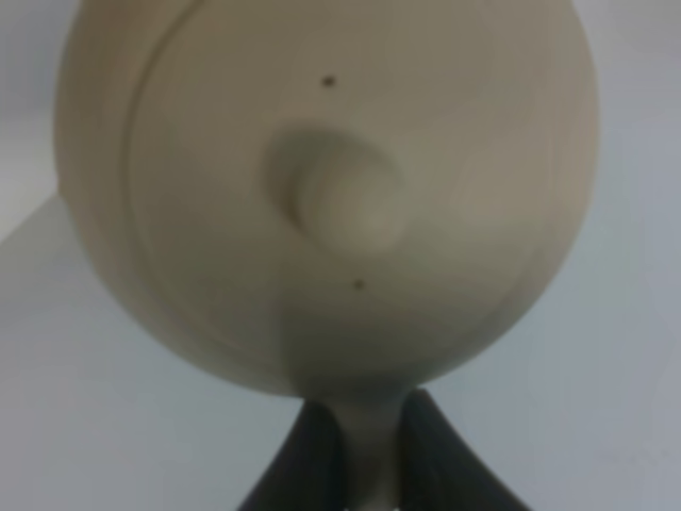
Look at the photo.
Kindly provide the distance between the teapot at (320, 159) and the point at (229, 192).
2.0 centimetres
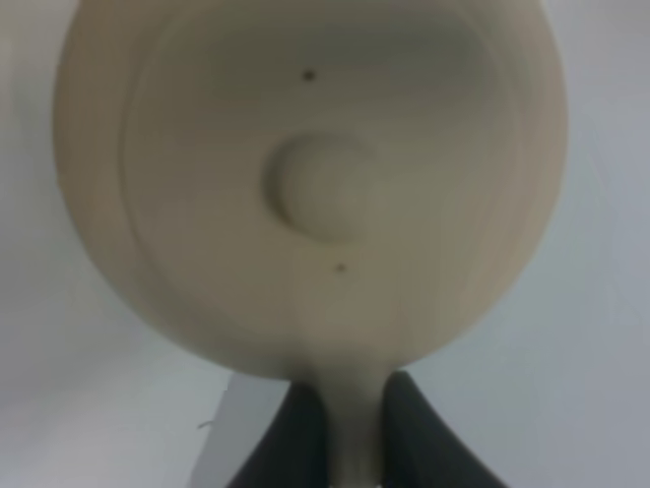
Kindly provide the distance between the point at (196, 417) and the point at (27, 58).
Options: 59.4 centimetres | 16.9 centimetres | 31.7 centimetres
16.9 centimetres
